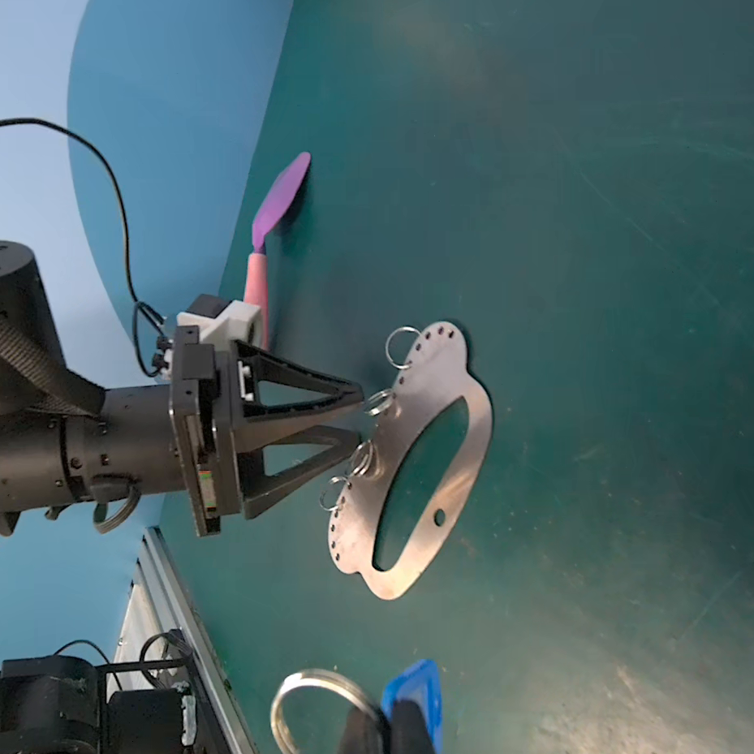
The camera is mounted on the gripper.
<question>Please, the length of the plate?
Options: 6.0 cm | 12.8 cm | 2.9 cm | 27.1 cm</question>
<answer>12.8 cm</answer>
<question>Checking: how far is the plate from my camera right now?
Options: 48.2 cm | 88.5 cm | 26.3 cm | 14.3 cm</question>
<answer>26.3 cm</answer>
